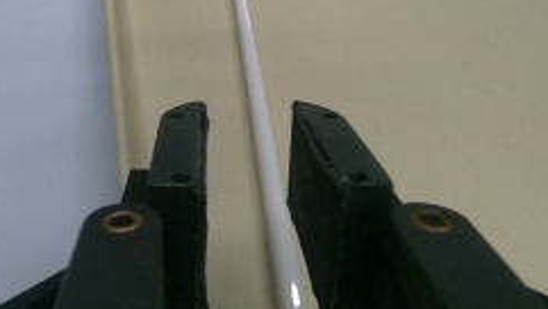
- camera-to-spot at pixel (494, 135) distance (cm): 18.4
- the stick located at (262, 142)–the spot at pixel (262, 10) distance (cm): 6.0
- the stick located at (262, 142) camera depth (cm): 16.0
- lens-to-spot at pixel (510, 87) distance (cm): 19.8
- the spot at pixel (319, 117) depth from viewpoint (cm): 9.7
